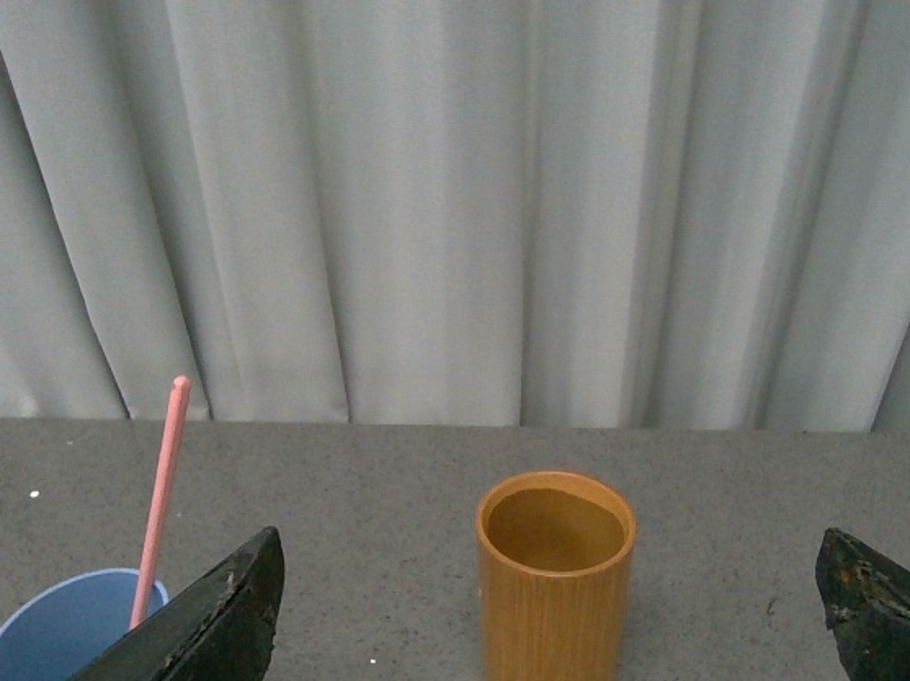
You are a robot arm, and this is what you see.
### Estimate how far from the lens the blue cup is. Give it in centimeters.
33.0

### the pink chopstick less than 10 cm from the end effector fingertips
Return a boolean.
False

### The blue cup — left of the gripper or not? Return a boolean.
True

